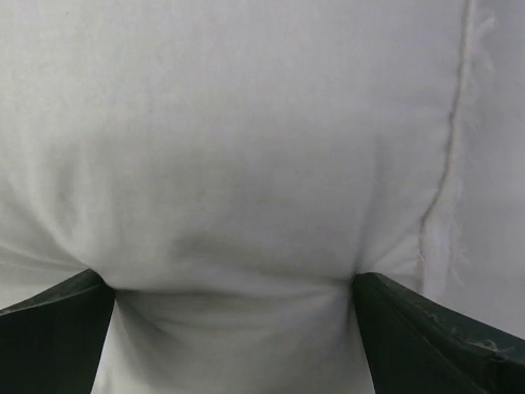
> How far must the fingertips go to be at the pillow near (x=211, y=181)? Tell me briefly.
Estimated at 4.2cm.
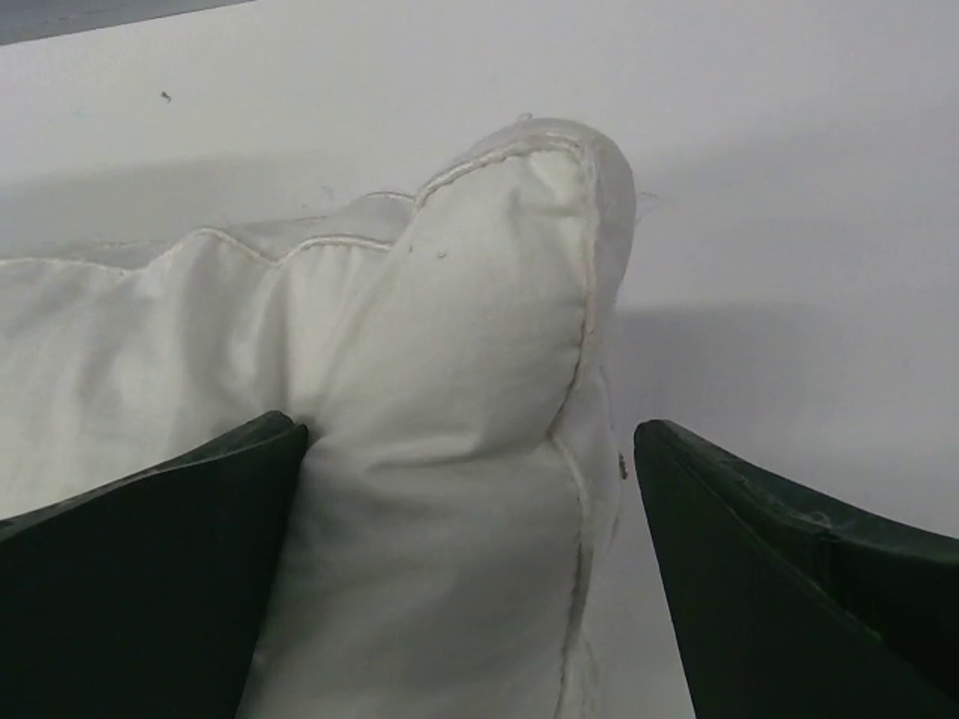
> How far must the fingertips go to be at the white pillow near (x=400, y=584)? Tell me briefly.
Estimated at 3.9cm.
